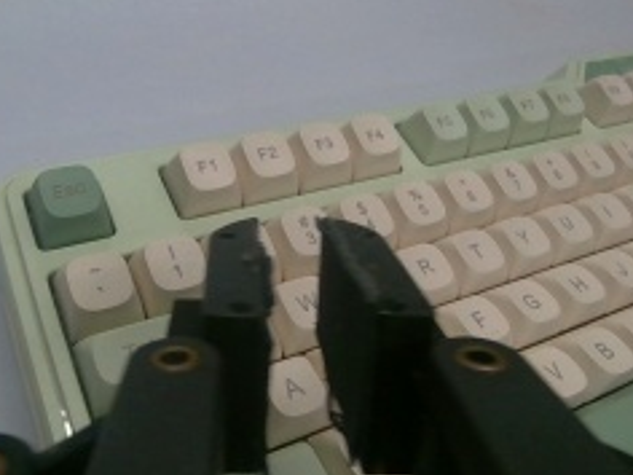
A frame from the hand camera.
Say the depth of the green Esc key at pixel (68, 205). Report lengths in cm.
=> 13.6
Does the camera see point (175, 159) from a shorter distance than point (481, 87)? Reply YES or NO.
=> YES
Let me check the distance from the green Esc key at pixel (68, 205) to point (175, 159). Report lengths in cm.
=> 3.3
